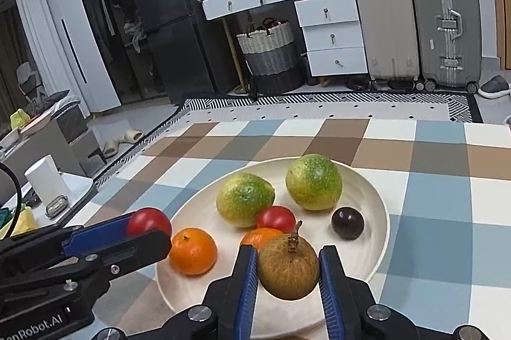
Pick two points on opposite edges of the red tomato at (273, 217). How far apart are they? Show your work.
Actual size ≈ 3.4 cm
Endpoints: (257, 214), (295, 221)
Size in the image = √((295 - 257)² + (221 - 214)²) = 39 px
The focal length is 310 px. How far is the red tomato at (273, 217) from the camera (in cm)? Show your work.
Depth = focal length · actual size / size in the image = 310 · 3.4 / 39 = 27.0 cm
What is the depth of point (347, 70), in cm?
181.7
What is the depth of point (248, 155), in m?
0.438
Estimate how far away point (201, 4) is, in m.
1.858
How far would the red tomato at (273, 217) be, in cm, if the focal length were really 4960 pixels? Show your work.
Depth = focal length · actual size / size in the image = 4960 · 3.4 / 39 = 432.4 cm
